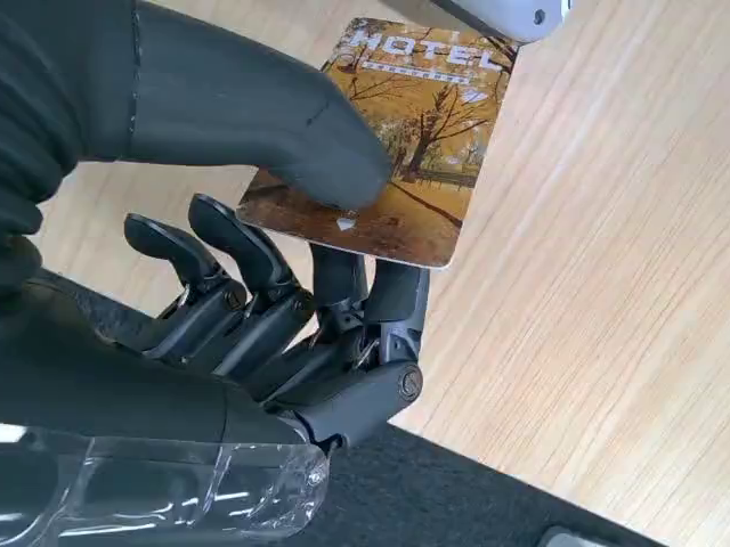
The scene depth at the spot at pixel (576, 122) is 22.0 cm.
From the viewpoint of this photo, the spot at pixel (66, 245) is 21.7 cm away.
Between the spot at pixel (577, 422) and the spot at pixel (699, 26), the more distant from the lens is the spot at pixel (577, 422).
The actual distance between the spot at pixel (577, 422) and the spot at pixel (576, 122) is close to 16.6 cm.
In camera coordinates, the spot at pixel (695, 254) has a depth of 25.9 cm.
A string stretched from the spot at pixel (551, 482) to the spot at pixel (699, 26) would measure 25.0 cm.
